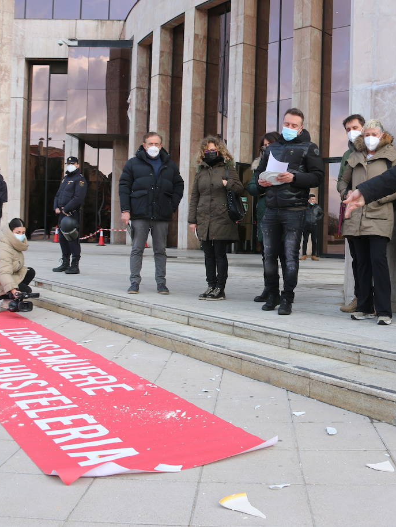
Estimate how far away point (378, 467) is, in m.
2.785
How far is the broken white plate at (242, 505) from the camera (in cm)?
238.3
